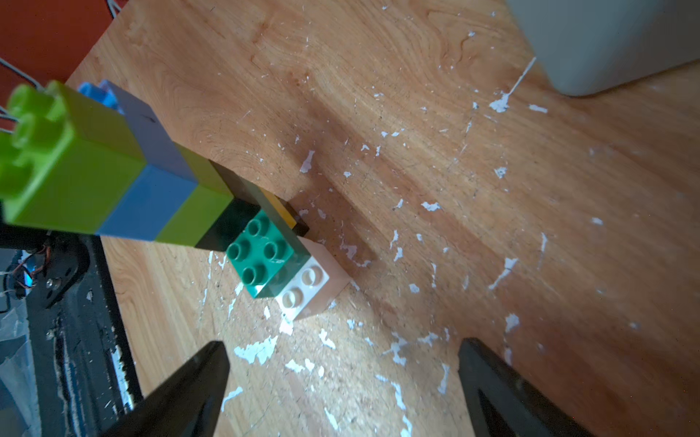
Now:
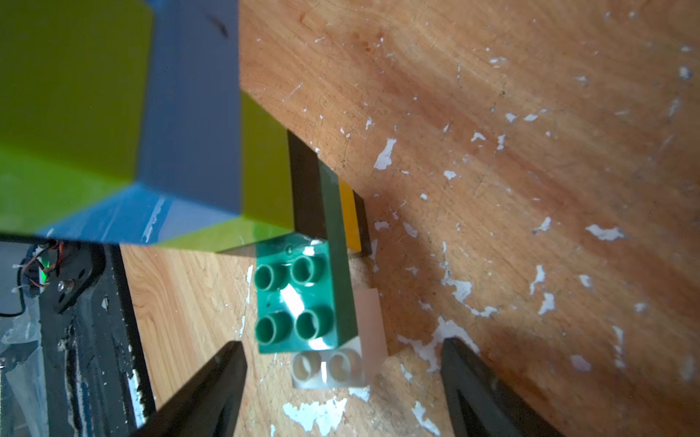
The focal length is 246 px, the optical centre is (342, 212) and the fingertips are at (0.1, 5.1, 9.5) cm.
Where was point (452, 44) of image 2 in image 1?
[352, 82]
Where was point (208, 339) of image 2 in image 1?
[178, 310]
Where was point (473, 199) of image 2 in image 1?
[360, 190]
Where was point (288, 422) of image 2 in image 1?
[237, 360]
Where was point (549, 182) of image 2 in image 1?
[403, 176]
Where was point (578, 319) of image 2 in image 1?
[414, 261]
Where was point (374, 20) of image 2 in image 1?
[302, 63]
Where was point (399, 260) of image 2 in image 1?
[313, 235]
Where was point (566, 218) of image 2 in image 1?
[411, 199]
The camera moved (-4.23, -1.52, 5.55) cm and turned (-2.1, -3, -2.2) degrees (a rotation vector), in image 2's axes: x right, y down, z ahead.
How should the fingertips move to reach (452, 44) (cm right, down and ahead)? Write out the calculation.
Match in image 1: (352, 82)
Lens distortion: small
With the camera's turn undone = (352, 82) rotated by (2.1, 3, 2.2) degrees = (371, 70)
Disparity in x = 371 − 452 = -81 px
Pixels from centre = 371 − 342 = 29 px
Depth = (focal length × move right − pixels from centre × move ahead) ÷ disparity = (246 × (-4.23) − 29 × 5.55) ÷ (-81) = (-1040.58 − 160.95) ÷ (-81) = -1201.53 ÷ (-81) = 14.8 cm
Right of the camera ≈ 6.7 cm
Down from the camera ≈ -9.5 cm
Offset = (right, down, depth) − fingertips = (6.7, -9.5, 14.8) − (0.1, 5.1, 9.5) = (6.6, -14.6, 5.3) cm
Between the fingers? no
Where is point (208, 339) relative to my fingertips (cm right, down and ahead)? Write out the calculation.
Match in image 1: (178, 310)
Lens distortion: small
With the camera's turn undone = (178, 310) rotated by (2.1, 3, 2.2) degrees = (195, 291)
Disparity in y = 291 − 339 = -48 px
Pixels from centre = 291 − 212 = 79 px
Depth = (focal length × move down − pixels from centre × move ahead) ÷ disparity = (246 × (-1.52) − 79 × 5.55) ÷ (-48) = (-373.92 − 438.45) ÷ (-48) = -812.37 ÷ (-48) = 16.9 cm
Right of the camera ≈ -9.2 cm
Down from the camera ≈ 8.2 cm
Offset = (right, down, depth) − fingertips = (-9.2, 8.2, 16.9) − (0.1, 5.1, 9.5) = (-9.3, 3.1, 7.4) cm
Between the fingers? no
